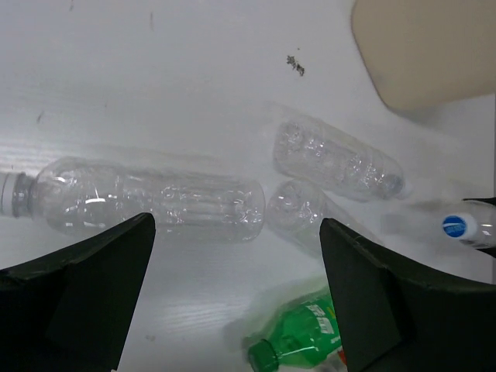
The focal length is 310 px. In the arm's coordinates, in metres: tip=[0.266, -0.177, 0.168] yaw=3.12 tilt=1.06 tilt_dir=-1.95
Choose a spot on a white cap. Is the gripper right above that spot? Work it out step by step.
White cap: pixel (8, 178)
Spot straight below the gripper: (151, 216)
Gap right in the picture ≈ -0.108 m
Gap up in the picture ≈ 0.028 m
Picture right, in the arm's axes = (cos(yaw), sin(yaw)) = (cos(3.12), sin(3.12)) = (-1.000, 0.022)
Picture up, in the arm's axes = (-sin(yaw), cos(yaw)) = (-0.022, -1.000)
Move = gap right × picture right + gap up × picture up = -0.108 × (-1.000, 0.022) + 0.028 × (-0.022, -1.000) = (0.107, -0.030) m
Goal = tip + move = (0.266, -0.177) + (0.107, -0.030) = (0.373, -0.207) m
Length of the move = √(0.107² + (-0.030)²) = 0.111 m
Lined up (within 0.02 m)? 0.111 ≥ 0.02, so no
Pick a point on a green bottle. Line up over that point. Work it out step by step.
Green bottle: pixel (302, 336)
Spot straight below the gripper: (151, 216)
Gap right in the picture ≈ 0.147 m
Gap up in the picture ≈ -0.124 m
Picture right, in the arm's axes = (cos(yaw), sin(yaw)) = (cos(3.12), sin(3.12)) = (-1.000, 0.022)
Picture up, in the arm's axes = (-sin(yaw), cos(yaw)) = (-0.022, -1.000)
Move = gap right × picture right + gap up × picture up = 0.147 × (-1.000, 0.022) + (-0.124) × (-0.022, -1.000) = (-0.144, 0.127) m
Goal = tip + move = (0.266, -0.177) + (-0.144, 0.127) = (0.122, -0.050) m
Length of the move = √((-0.144)² + 0.127²) = 0.192 m
Lined up already (within 0.02 m)? 0.192 ≥ 0.02, so no
